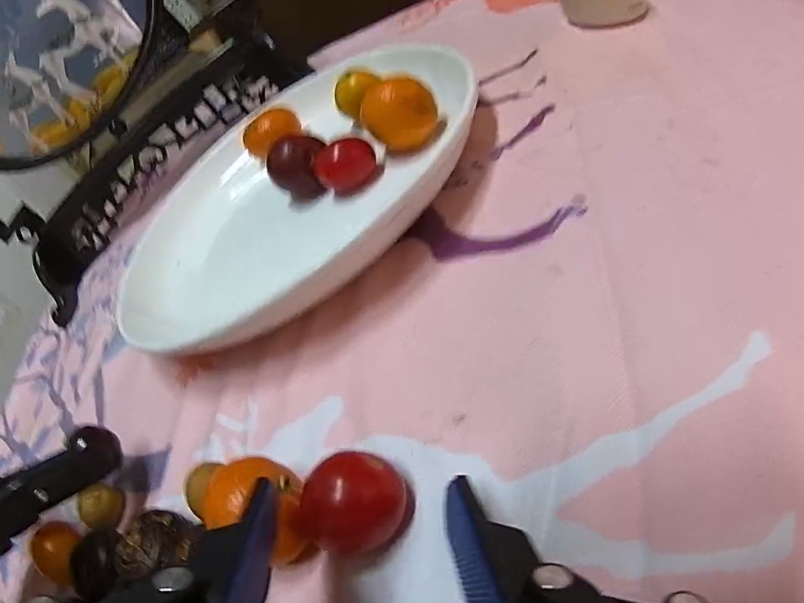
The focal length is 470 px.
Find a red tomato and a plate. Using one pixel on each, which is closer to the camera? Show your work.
Red tomato: at (355, 500), depth ≈ 12.3 cm
Plate: at (228, 260), depth ≈ 28.0 cm
Depths: 12.3 < 28.0
Closer: red tomato
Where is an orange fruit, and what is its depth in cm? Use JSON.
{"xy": [398, 112], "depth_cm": 20.7}
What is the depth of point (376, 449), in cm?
15.7
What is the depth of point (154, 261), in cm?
30.7
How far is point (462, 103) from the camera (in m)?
0.20
